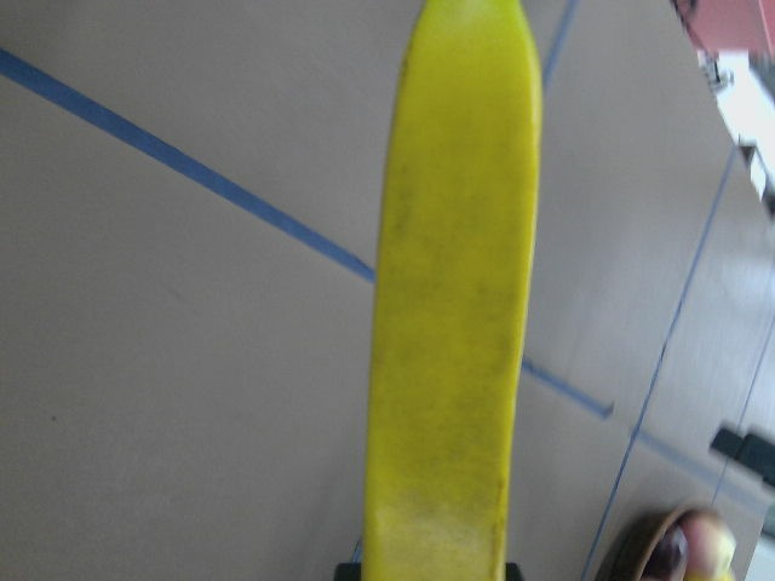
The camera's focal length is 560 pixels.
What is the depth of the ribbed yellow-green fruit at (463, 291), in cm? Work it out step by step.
Real size: about 2.7 cm
Endpoints: (377, 285), (527, 297)
Size in the image = sqrt((527 - 377)^2 + (297 - 285)^2) = 150 px
Depth = focal length * real size / size in the image = 560 * 2.7 / 150 = 10.1 cm
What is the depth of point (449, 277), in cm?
10.1
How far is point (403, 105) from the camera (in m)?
0.102
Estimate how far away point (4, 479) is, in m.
0.261
